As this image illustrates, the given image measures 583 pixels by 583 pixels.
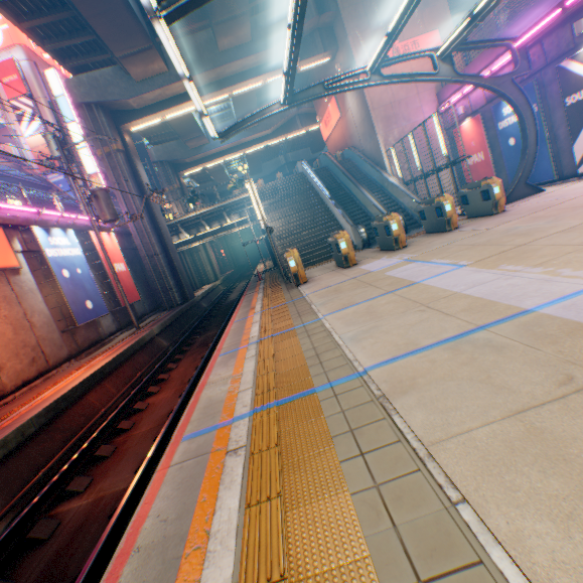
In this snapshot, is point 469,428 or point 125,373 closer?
point 469,428

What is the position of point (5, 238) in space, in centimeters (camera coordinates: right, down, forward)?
(-1061, -199, 1163)

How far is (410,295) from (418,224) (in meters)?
13.2

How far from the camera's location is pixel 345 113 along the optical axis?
2410 centimetres

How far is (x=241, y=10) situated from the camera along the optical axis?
1675 cm

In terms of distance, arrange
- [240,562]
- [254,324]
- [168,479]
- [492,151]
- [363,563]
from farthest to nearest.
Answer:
[492,151] > [254,324] > [168,479] > [240,562] > [363,563]

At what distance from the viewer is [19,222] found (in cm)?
1252

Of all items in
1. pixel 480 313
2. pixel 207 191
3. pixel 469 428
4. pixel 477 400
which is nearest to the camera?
pixel 469 428

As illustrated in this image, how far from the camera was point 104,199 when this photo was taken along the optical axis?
15.4 meters

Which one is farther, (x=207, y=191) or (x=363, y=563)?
(x=207, y=191)

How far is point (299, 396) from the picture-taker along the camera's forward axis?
3934mm

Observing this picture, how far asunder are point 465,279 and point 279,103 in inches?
417

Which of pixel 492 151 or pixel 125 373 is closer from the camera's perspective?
pixel 125 373

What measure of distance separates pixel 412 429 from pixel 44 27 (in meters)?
23.2

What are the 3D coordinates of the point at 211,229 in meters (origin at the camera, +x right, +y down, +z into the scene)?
(-6.82, -5.37, 27.26)

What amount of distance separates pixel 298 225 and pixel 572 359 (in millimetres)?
18032

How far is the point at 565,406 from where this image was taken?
2.41 m

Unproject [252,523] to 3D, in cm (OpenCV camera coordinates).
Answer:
(-29, 167, 235)

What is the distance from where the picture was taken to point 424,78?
1303 cm

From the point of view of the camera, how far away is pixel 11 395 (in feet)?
32.5

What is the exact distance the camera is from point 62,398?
8358 mm

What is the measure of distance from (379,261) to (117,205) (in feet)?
162

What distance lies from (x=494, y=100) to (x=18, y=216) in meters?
22.4
